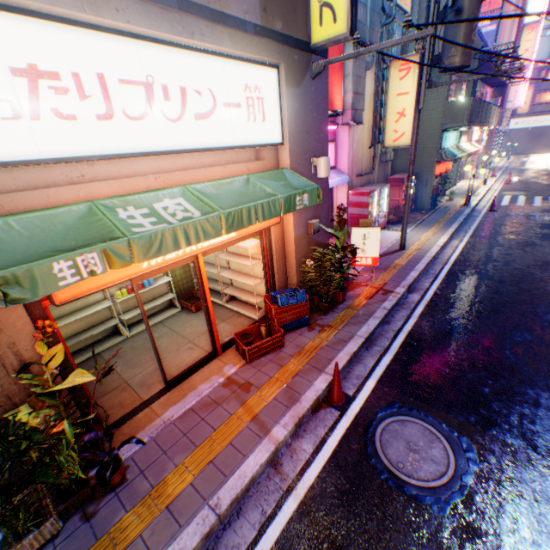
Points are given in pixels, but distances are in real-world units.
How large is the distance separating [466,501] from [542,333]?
4623 millimetres

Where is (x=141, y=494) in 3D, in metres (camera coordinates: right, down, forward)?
(-1.75, 2.87, 3.60)

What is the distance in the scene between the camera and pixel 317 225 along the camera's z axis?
6848mm

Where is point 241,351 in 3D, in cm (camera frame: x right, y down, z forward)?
(-72, 164, 586)

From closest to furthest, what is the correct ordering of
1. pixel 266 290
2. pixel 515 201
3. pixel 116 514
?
pixel 116 514 → pixel 266 290 → pixel 515 201

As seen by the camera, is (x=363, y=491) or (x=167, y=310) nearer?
(x=363, y=491)

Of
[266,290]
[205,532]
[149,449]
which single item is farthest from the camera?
[266,290]

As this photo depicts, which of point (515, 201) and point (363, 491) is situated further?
point (515, 201)

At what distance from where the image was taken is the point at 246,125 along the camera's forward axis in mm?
4887

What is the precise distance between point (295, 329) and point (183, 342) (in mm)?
2664

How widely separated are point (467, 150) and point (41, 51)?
22.0m

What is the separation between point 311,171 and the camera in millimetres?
6465

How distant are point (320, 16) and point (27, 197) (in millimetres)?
5888

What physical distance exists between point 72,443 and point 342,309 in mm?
5844

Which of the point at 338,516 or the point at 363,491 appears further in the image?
the point at 363,491

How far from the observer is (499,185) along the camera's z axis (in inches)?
883

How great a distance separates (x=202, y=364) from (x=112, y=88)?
15.7ft

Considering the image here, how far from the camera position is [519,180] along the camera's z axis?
2383cm

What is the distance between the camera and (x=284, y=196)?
4793 mm

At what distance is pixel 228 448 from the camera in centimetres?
407

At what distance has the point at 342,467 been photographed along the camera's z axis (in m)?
3.89

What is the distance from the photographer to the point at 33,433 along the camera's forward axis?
10.1 ft

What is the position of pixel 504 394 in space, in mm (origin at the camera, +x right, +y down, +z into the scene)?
(3949, 2052, 4742)
